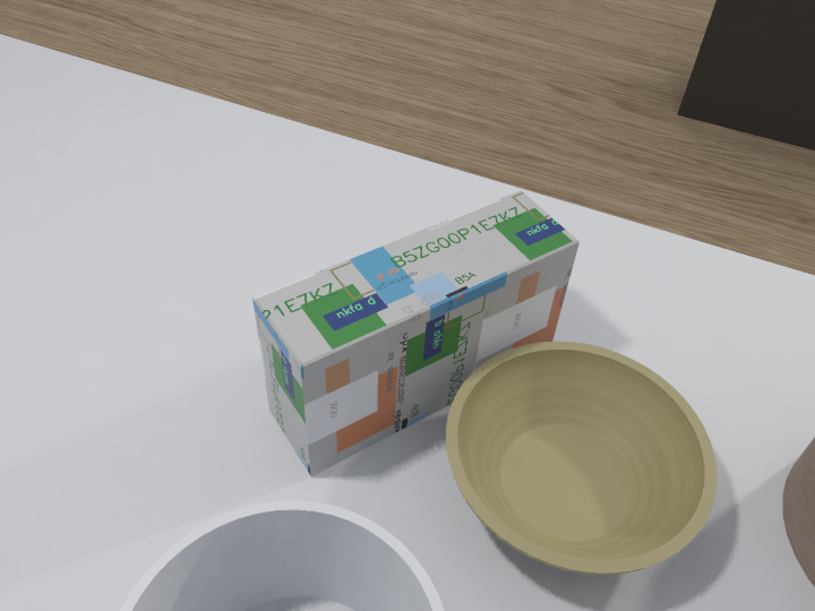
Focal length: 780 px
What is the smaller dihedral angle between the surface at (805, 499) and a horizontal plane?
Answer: 90°
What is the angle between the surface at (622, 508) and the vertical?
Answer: 89°
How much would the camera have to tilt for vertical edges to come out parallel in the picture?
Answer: 47°
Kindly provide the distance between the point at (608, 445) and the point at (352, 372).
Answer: 4in
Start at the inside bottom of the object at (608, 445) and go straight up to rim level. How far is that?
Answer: 1in
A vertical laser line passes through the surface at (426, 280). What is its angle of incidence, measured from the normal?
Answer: 0°
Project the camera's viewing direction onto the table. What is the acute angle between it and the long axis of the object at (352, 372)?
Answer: 55°
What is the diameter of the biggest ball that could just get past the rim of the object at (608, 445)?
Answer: 3in
